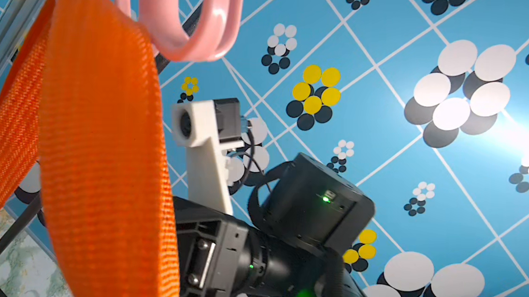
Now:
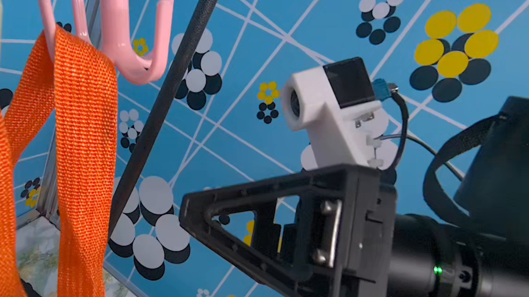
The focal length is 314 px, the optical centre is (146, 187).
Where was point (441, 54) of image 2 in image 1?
[308, 96]
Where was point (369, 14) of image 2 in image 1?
[272, 49]
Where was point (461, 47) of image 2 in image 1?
[319, 95]
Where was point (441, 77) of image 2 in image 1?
[304, 111]
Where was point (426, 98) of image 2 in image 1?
[293, 124]
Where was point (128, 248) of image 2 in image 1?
[34, 195]
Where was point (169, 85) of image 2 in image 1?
hidden
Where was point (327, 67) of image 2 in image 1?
moved
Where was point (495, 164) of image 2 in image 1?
moved
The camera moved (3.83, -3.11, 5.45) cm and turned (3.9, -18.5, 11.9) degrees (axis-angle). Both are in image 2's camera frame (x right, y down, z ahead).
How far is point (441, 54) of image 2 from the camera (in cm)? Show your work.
In image 1: (308, 96)
Lens distortion: small, but non-square pixels can throw off triangulation
Estimated depth ≈ 37.8 cm
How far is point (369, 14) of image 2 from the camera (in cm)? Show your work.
In image 1: (272, 49)
Lens distortion: small, but non-square pixels can throw off triangulation
Estimated depth ≈ 39.8 cm
